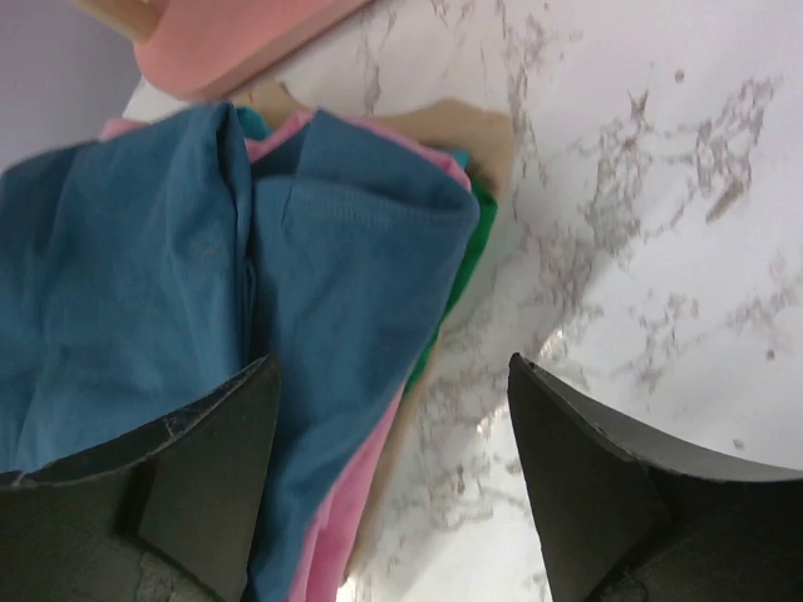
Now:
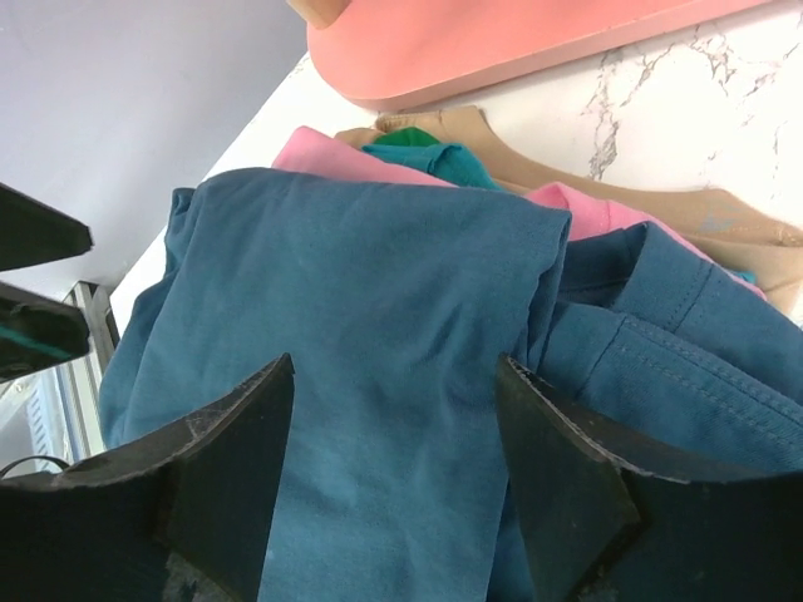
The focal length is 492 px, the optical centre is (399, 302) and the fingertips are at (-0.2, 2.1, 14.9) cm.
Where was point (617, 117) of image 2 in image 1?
[377, 61]
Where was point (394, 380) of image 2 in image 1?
[166, 280]
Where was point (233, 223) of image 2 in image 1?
[38, 195]
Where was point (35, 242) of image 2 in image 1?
out of view
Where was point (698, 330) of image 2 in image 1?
[352, 174]
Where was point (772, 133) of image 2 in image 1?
[479, 47]
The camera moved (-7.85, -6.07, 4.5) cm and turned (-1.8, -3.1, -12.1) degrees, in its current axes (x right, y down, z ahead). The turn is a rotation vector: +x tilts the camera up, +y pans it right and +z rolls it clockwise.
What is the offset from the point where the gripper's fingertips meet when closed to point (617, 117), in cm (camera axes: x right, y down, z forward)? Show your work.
In image 1: (377, 61)
Lens distortion: small
With the camera's turn undone = (377, 61) rotated by (1.8, 3.1, 12.1) degrees = (457, 45)
Parallax in x = 457 - 617 = -160 px
Pixels from centre = 457 - 399 = 58 px
Depth = (focal length · move right - pixels from centre · move ahead) / parallax = (492 · (-7.85) - 58 · 4.5) / (-160) = (-3862.2 - 261) / (-160) = -4123.2 / (-160) = 25.8 cm
Right of the camera ≈ 11.6 cm
Down from the camera ≈ -9.8 cm
From the fingertips = (right, down, depth) - fingertips = (11.6, -9.8, 25.8) - (-0.2, 2.1, 14.9) = (11.8, -11.9, 10.9) cm
If I closed now, would that point be between the fingertips? no
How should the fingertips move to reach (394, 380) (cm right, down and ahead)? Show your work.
In image 1: (166, 280)
Lens distortion: small
With the camera's turn undone = (166, 280) rotated by (1.8, 3.1, 12.1) degrees = (208, 221)
Parallax in x = 208 - 394 = -186 px
Pixels from centre = 208 - 399 = -191 px
Depth = (focal length · move right - pixels from centre · move ahead) / parallax = (492 · (-7.85) - (-191) · 4.5) / (-186) = (-3862.2 - (-859.5)) / (-186) = -3002.7 / (-186) = 16.1 cm
Right of the camera = (x - centre x) · depth / focal length = (394 - 399) · 16.1 / 492 = -0.2 cm
Down from the camera = (y - centre y) · depth / focal length = (380 - 302) · 16.1 / 492 = 2.6 cm
From the fingertips = (right, down, depth) - fingertips = (-0.2, 2.6, 16.1) - (-0.2, 2.1, 14.9) = (0.0, 0.5, 1.2) cm
If I closed now, would that point be between the fingertips? maybe
